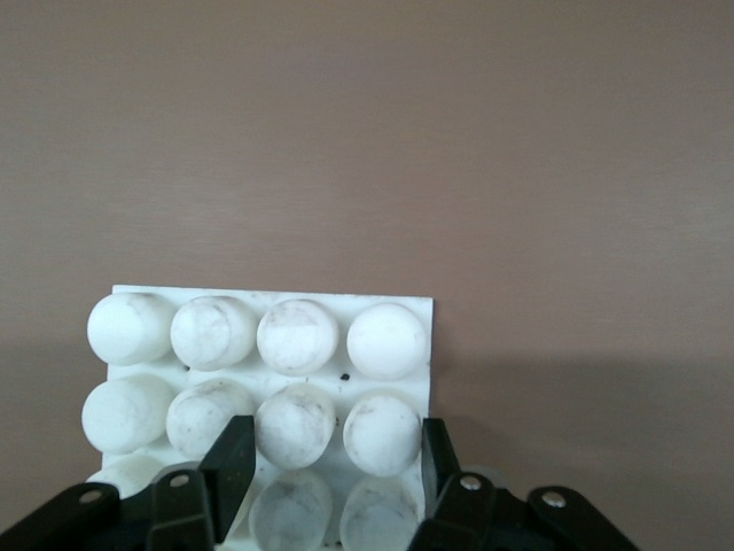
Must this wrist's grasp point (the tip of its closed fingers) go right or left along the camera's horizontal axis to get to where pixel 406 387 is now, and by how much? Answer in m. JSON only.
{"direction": "right", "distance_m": 0.024}

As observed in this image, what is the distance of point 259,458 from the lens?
162 millimetres

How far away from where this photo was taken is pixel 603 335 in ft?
0.55

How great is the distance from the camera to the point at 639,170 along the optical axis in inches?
6.65

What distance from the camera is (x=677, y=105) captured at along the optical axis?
0.17 m

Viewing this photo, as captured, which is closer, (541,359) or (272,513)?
(272,513)

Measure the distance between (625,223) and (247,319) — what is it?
146 mm

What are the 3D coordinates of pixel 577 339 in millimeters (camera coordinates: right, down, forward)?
(79, 23, 167)

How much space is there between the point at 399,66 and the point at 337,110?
0.102ft

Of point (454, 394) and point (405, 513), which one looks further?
point (454, 394)

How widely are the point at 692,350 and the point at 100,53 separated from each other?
271mm

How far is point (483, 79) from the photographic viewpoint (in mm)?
177

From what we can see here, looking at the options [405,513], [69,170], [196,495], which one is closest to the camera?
[196,495]

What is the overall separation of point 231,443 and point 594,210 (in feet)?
0.50

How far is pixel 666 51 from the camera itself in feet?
0.56

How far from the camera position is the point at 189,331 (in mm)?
152

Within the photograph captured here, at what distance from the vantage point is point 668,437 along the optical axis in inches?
6.39

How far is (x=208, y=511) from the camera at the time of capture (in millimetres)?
100

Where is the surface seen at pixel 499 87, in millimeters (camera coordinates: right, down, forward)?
(52, -75, 176)

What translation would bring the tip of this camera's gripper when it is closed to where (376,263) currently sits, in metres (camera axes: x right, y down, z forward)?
(0.014, -0.065, 0.012)

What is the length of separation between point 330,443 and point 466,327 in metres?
0.07

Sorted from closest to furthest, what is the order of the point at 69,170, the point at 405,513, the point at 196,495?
the point at 196,495 → the point at 405,513 → the point at 69,170

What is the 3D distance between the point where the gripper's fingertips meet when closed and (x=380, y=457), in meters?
0.02

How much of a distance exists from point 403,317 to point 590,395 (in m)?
0.08

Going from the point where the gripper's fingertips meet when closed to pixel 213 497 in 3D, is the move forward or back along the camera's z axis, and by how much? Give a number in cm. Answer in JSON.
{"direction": "back", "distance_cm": 4.6}

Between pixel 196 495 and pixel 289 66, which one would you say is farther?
pixel 289 66

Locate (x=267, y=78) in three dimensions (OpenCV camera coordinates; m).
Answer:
(-0.043, -0.083, 0.185)
